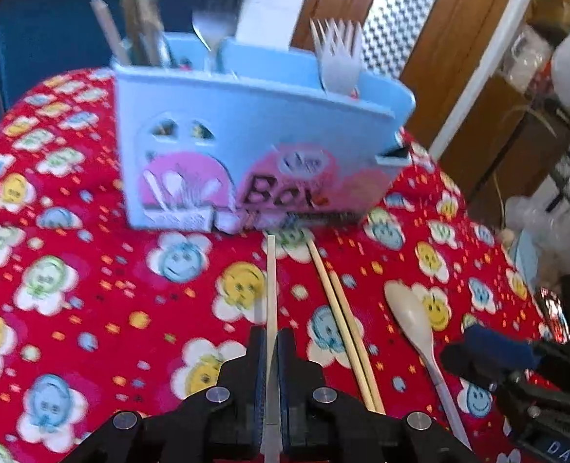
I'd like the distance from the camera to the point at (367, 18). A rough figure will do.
about 113 cm
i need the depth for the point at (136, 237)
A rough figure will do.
about 17 cm
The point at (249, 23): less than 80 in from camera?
yep
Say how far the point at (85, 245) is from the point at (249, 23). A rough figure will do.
about 155 cm
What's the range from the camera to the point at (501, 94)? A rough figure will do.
about 91 cm
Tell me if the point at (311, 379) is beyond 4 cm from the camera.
yep
